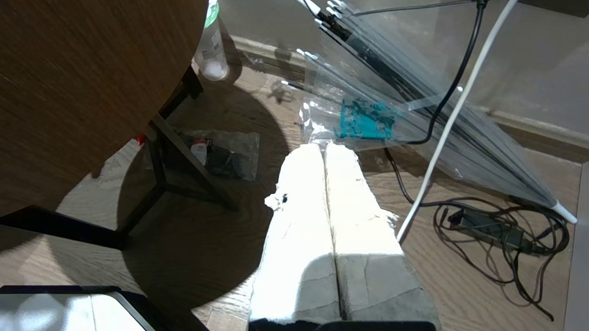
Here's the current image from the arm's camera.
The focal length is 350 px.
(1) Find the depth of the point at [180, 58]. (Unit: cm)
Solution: 25.9 cm
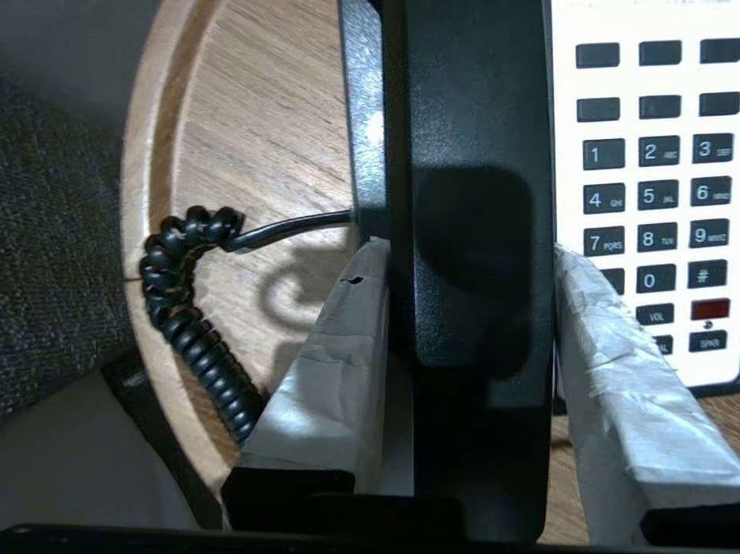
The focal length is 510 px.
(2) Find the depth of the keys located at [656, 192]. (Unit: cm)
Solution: 17.5 cm
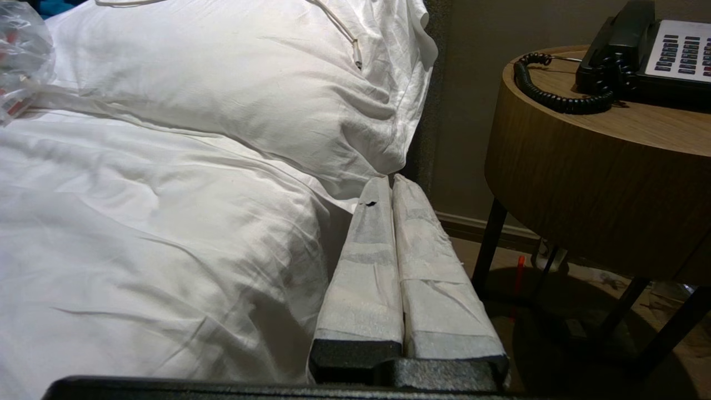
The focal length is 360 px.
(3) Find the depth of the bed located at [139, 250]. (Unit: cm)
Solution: 26.6 cm
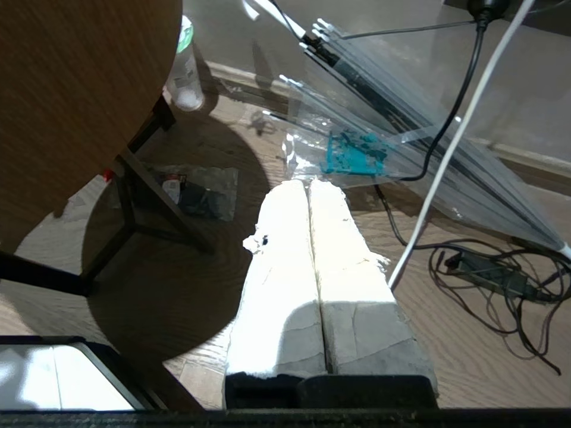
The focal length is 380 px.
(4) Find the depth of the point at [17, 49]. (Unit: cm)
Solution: 16.2 cm
